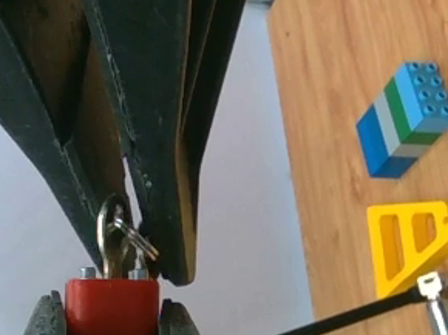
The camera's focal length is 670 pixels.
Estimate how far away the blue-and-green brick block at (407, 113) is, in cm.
61.6
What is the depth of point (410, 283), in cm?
62.0
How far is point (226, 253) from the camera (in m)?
0.87
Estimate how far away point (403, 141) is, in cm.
59.8
